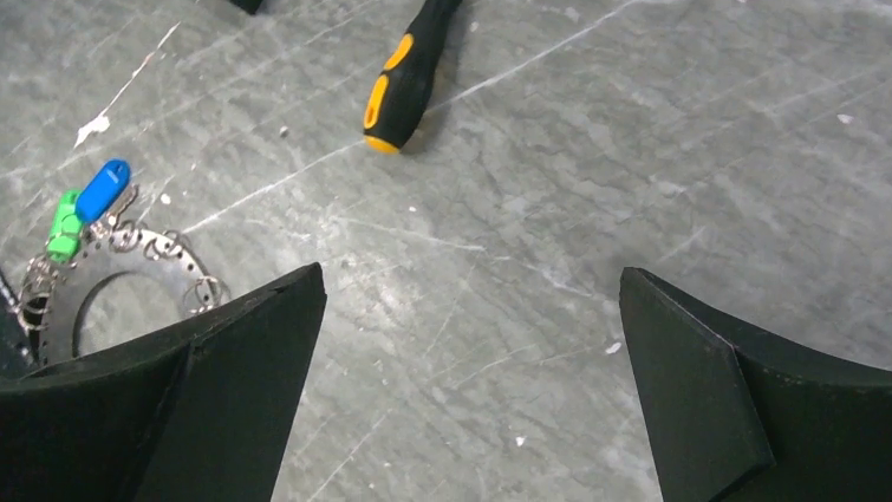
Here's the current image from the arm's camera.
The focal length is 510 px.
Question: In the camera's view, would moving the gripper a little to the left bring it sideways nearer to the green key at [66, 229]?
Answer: yes

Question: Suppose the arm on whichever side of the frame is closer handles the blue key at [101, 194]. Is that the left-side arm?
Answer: yes

